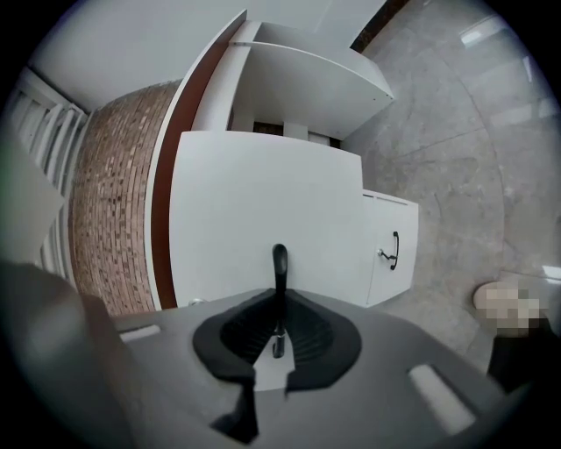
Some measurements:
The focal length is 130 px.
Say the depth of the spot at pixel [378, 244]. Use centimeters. 31.3 centimetres
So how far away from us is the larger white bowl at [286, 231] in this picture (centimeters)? I can't tell, because I don't see any larger white bowl.
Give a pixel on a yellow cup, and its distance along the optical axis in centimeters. I can't answer that: there isn't a yellow cup in the photo.
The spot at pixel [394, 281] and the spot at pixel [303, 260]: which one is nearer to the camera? the spot at pixel [303, 260]
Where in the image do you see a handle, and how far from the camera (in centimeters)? [278, 263], 10.7 centimetres
